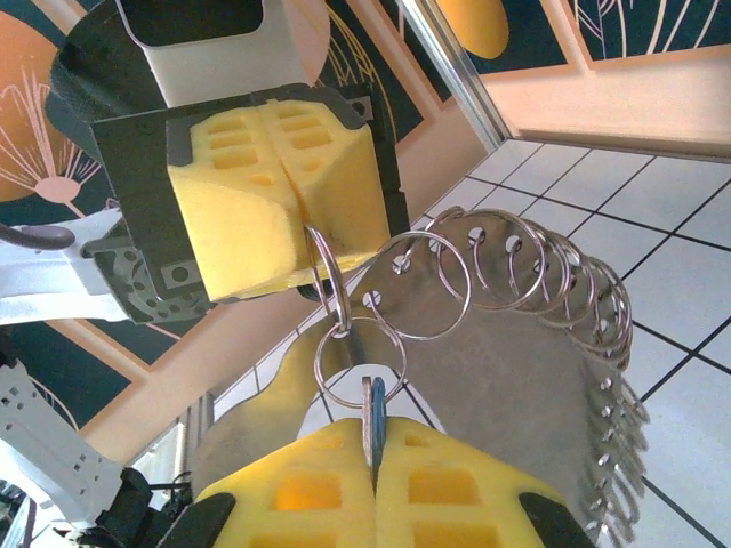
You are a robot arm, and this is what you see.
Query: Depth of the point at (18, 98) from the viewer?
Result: 0.615 m
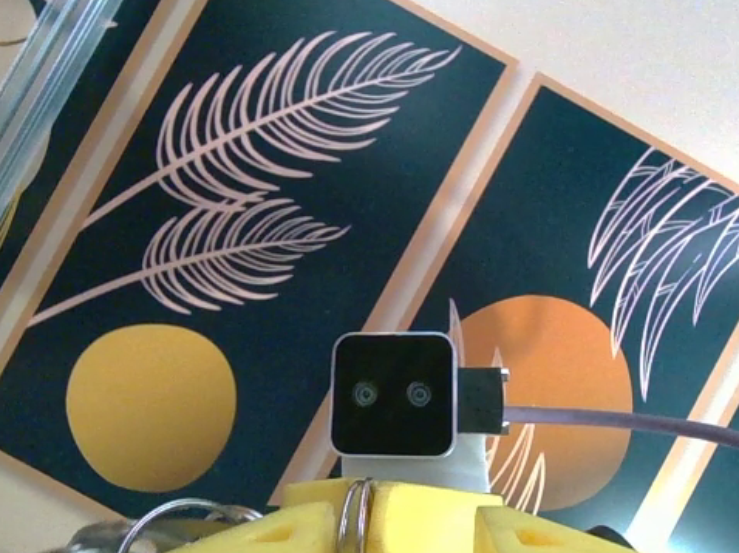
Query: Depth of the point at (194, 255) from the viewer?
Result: 0.648 m
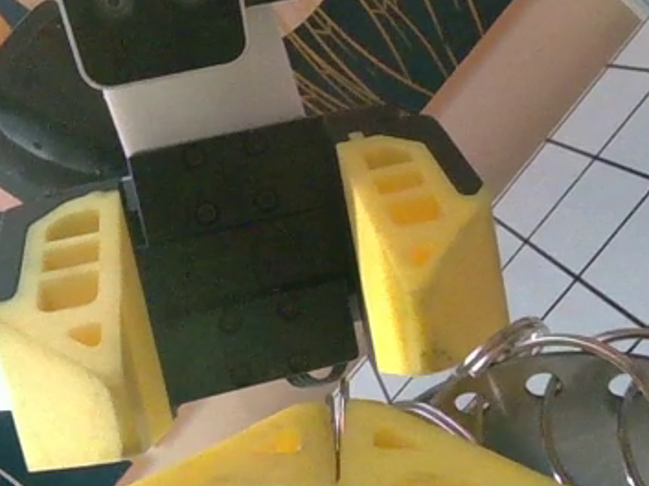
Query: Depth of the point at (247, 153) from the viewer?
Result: 0.187 m
